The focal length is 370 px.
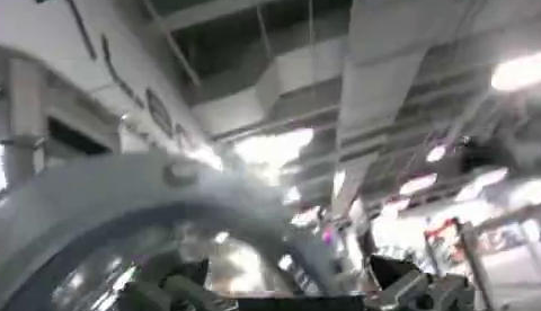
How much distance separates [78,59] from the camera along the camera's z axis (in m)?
2.540

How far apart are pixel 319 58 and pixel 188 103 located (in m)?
2.045

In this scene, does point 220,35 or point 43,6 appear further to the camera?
point 220,35

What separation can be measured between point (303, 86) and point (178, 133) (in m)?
2.569

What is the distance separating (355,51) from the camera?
4.988 m

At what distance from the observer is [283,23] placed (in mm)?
5205

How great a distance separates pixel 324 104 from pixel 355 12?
222.7 cm

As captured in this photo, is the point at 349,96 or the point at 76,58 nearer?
the point at 76,58

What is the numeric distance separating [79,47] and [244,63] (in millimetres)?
3054

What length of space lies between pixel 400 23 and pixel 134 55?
3126 mm

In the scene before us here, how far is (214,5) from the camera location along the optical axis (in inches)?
169.45

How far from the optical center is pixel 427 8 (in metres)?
4.473

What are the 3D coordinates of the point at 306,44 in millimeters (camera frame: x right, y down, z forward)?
(499, -1546, 5303)

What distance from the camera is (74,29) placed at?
2.626 metres

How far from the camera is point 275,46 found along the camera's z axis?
543.1cm

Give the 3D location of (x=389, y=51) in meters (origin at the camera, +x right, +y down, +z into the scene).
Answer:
(1.623, -1.415, 5.131)

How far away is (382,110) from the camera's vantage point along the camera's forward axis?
6.862m

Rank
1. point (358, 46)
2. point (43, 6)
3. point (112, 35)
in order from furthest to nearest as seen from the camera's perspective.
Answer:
point (358, 46) → point (112, 35) → point (43, 6)

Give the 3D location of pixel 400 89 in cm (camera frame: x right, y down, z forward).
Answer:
(216.5, -108.9, 621.8)

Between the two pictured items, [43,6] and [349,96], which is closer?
[43,6]

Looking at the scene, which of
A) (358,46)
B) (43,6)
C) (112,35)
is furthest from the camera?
(358,46)

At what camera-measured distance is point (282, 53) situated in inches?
211.30

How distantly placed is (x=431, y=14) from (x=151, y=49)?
3369 millimetres
